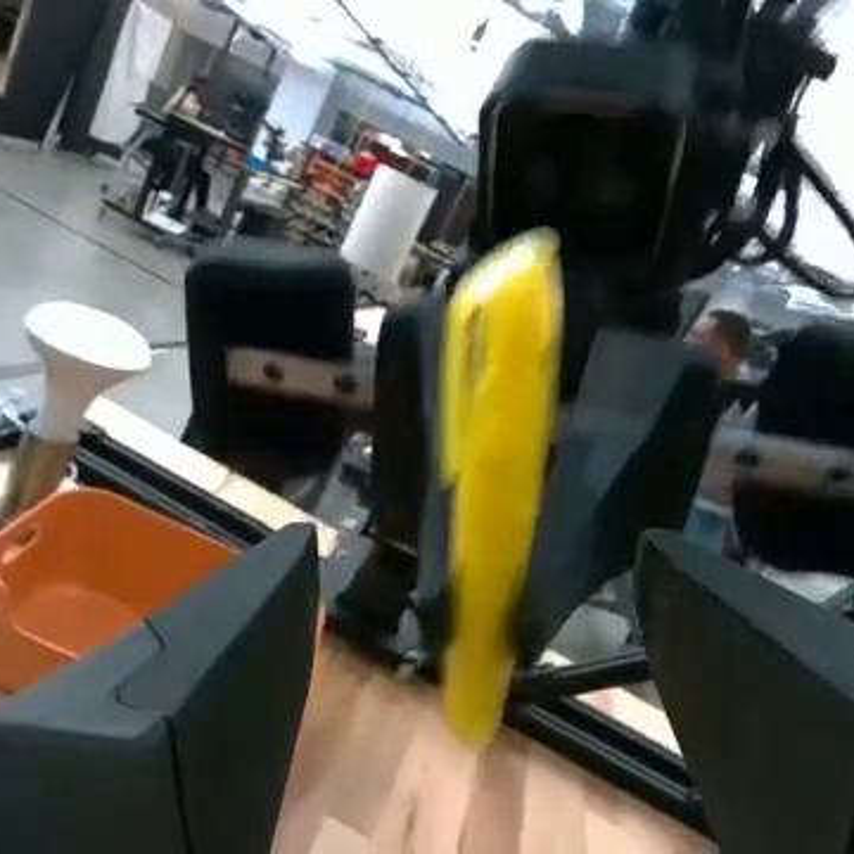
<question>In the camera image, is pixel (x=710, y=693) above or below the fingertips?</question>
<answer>below</answer>
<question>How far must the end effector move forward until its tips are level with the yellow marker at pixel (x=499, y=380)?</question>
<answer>0.3 inches</answer>
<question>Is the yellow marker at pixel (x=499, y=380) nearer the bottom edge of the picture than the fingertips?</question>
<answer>no</answer>
